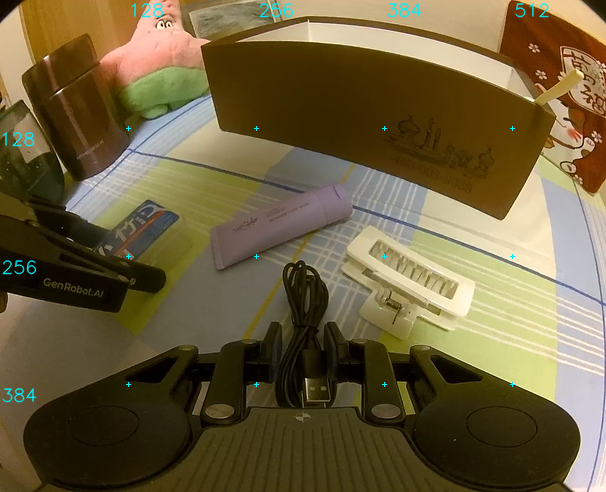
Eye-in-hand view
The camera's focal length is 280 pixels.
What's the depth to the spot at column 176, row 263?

8.3 in

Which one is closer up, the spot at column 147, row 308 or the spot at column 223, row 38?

the spot at column 147, row 308

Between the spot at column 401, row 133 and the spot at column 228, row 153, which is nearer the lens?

the spot at column 401, row 133

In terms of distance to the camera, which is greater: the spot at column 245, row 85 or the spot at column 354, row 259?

the spot at column 245, row 85

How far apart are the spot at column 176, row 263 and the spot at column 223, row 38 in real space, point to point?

10.4 in

